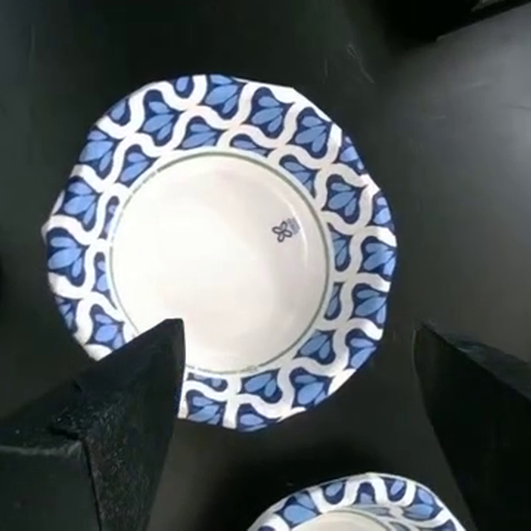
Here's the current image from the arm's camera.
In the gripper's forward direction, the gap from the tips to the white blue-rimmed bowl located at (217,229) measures 183 millimetres.
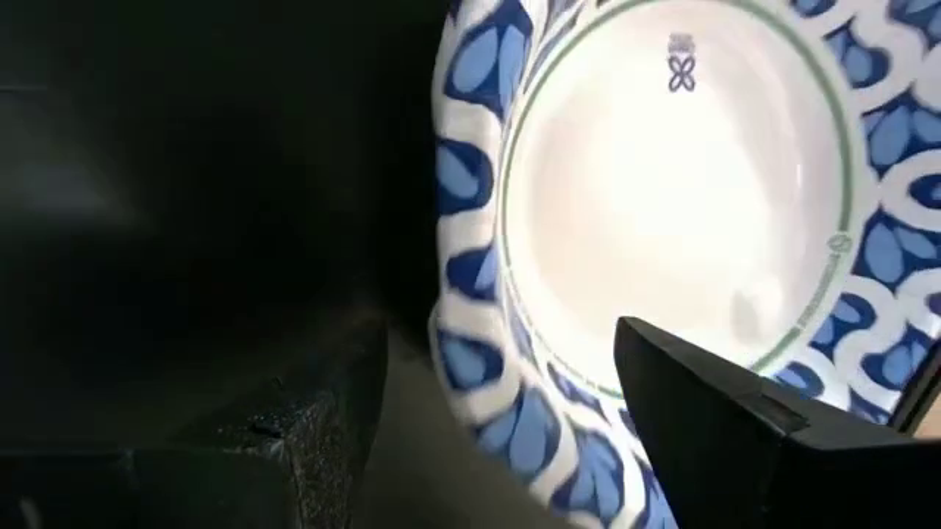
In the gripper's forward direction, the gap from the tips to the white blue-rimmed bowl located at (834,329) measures 51 millimetres.
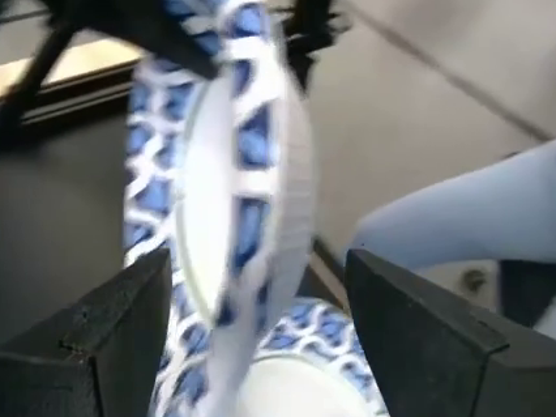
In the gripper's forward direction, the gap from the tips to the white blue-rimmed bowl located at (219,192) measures 107 millimetres.
